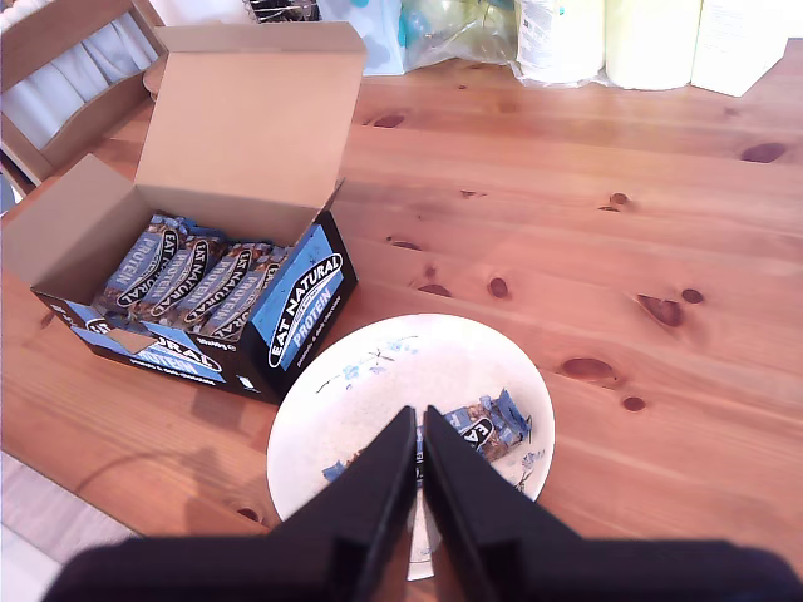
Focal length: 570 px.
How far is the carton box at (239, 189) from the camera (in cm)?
50.4
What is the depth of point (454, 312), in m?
0.48
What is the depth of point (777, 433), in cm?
36.1
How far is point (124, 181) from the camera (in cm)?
56.3
